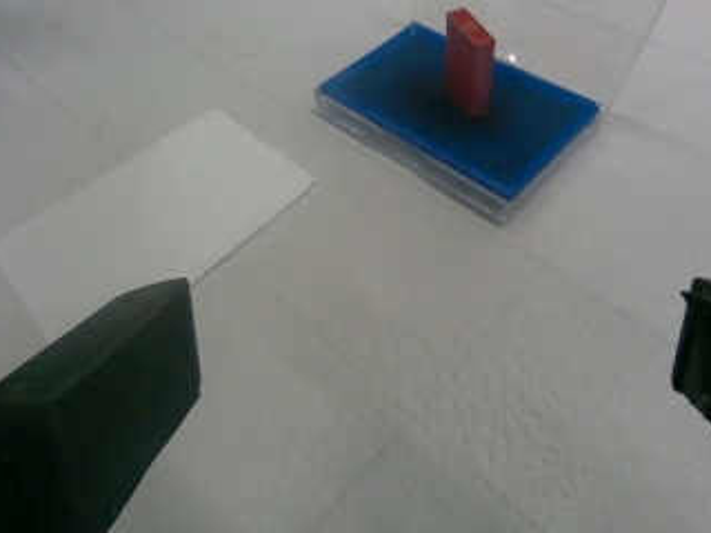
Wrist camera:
Prompt: How much is the distance from the block located at (467, 61) to the case located at (458, 118) (inches)? Return JSON.
Response: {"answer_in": 1.2}

Prompt: How far is the case located at (458, 118) from where the picture was taken (inches)? Return JSON.
Response: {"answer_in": 9.9}

Prompt: How far is the block located at (467, 61) from me, looking through this camera (inches)? Return JSON.
Response: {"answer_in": 9.1}

